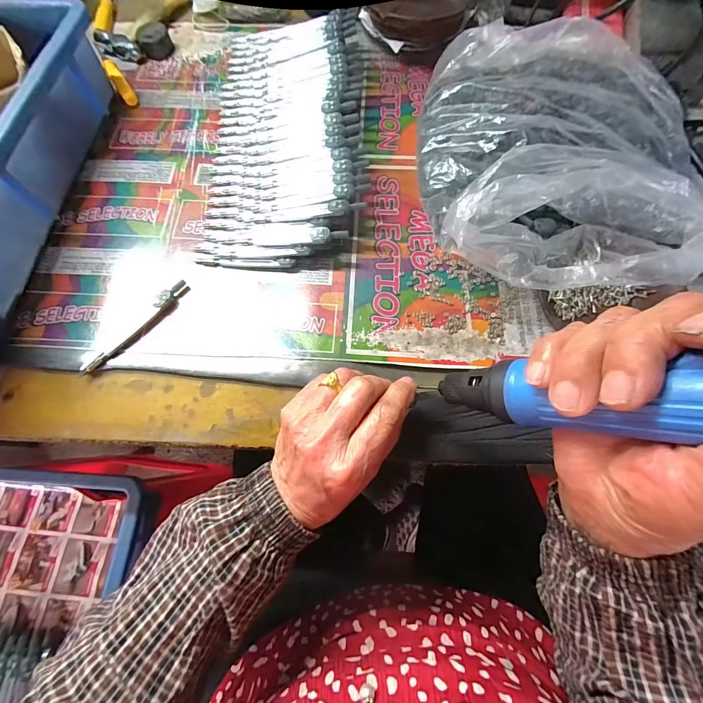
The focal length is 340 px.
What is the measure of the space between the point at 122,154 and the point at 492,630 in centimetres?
59.2

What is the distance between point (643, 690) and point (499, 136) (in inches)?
15.55

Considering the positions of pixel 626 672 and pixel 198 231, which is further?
pixel 198 231

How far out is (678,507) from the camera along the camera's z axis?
0.386 feet

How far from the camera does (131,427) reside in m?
0.265

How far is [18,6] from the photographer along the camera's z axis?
0.329 meters

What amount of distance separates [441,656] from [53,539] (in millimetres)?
429

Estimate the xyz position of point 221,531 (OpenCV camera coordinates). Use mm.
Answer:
(-83, 115, 215)

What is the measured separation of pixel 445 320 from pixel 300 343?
12.8 centimetres

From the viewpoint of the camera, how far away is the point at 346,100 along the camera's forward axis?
1.094 ft

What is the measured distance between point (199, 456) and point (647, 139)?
0.993 metres

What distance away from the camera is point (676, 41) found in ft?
1.385

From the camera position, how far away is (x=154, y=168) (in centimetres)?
35.9

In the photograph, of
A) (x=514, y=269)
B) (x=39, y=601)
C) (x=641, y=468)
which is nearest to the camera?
(x=641, y=468)

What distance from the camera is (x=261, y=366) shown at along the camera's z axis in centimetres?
27.8

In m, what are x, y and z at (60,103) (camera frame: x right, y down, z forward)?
(-0.279, -0.237, 0.322)

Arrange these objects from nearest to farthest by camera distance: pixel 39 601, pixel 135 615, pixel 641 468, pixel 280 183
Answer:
pixel 641 468
pixel 135 615
pixel 280 183
pixel 39 601

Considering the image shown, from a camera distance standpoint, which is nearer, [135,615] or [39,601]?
[135,615]

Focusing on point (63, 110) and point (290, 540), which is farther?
point (63, 110)

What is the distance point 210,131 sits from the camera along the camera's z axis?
1.239ft

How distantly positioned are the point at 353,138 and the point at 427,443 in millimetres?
287

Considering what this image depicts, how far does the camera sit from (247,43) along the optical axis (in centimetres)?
42.3

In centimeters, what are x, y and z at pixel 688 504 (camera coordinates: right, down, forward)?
(11.5, 5.2, 11.5)
